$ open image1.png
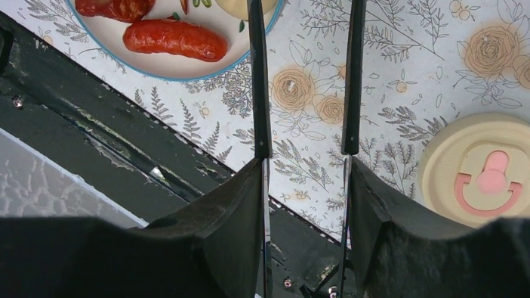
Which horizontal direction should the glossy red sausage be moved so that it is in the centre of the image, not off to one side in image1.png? Right
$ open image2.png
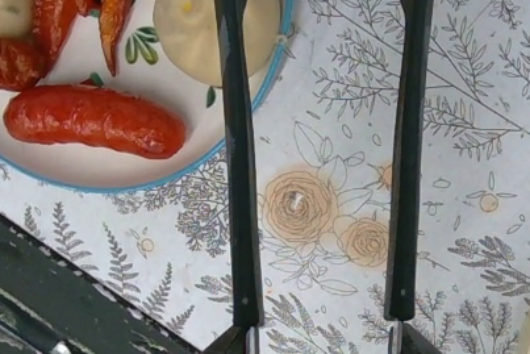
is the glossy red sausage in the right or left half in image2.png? Left
